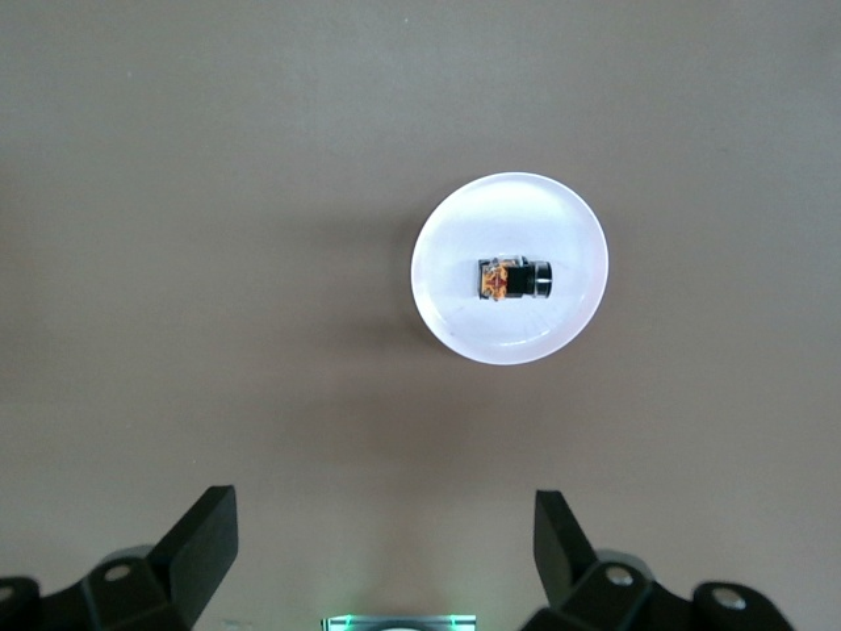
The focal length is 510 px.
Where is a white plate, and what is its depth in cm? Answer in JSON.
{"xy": [506, 213], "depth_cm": 47.5}
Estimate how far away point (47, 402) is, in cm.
53.1
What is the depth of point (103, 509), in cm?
57.6
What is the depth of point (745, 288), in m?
0.504
